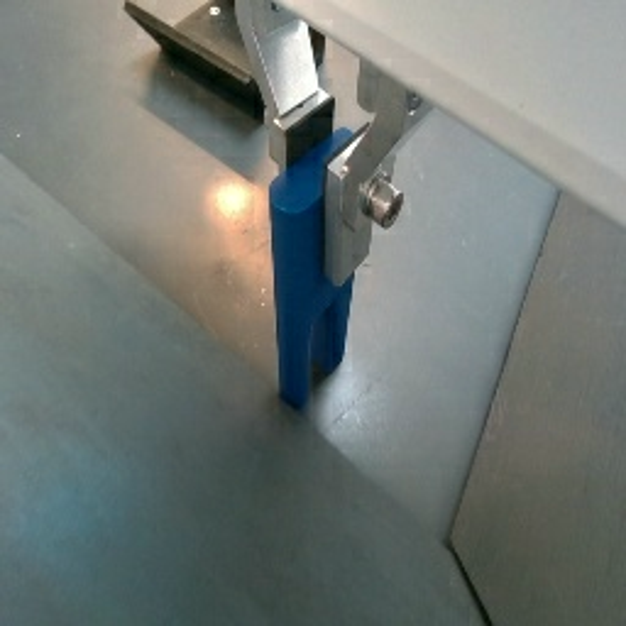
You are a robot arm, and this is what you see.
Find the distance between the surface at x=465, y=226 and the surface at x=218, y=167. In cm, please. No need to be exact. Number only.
18
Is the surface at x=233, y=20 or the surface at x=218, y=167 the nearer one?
surface at x=218, y=167
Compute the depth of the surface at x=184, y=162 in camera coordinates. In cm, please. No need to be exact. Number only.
27
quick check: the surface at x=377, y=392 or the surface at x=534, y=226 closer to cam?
surface at x=377, y=392
